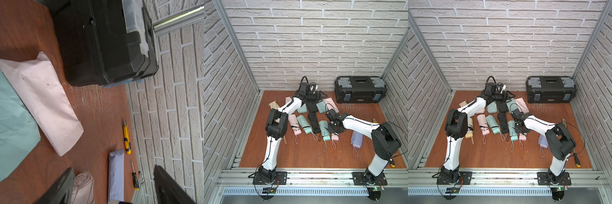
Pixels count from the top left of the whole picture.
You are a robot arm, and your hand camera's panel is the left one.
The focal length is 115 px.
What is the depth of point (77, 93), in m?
0.303
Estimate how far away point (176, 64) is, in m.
0.533
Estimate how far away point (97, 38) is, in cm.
20.3
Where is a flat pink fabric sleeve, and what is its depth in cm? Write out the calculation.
Location: (39, 99)
Edge pixels: (26, 107), (60, 84)
Span in the image = √((60 − 26)² + (107 − 84)²) = 41 px
True span ≈ 7.2 cm
Distance = focal length × true span ÷ span in the image = 115 × 7.2 ÷ 41 = 20.2 cm
